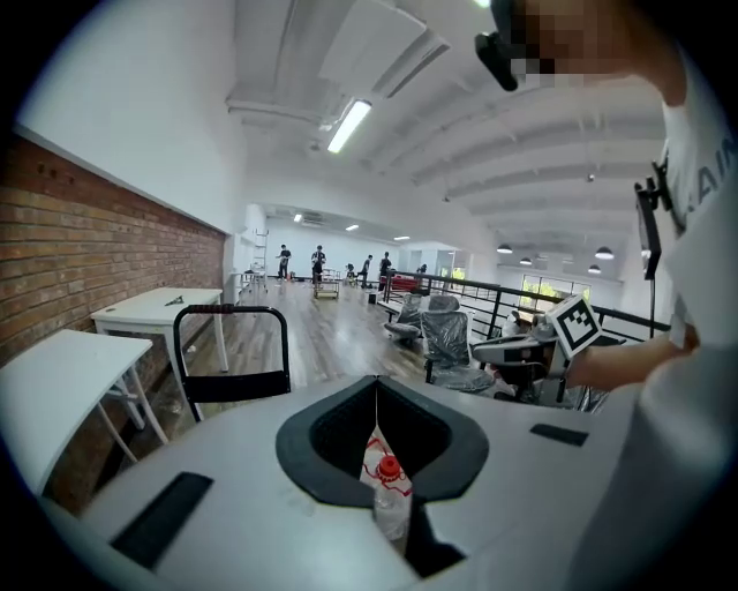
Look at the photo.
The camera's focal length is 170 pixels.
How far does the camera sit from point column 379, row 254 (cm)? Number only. 501.6
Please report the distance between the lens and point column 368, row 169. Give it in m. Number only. 3.567
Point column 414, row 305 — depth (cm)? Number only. 263.8
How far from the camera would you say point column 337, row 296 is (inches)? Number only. 190.4
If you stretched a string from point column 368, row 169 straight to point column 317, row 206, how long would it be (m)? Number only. 1.541
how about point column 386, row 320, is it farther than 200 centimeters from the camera yes
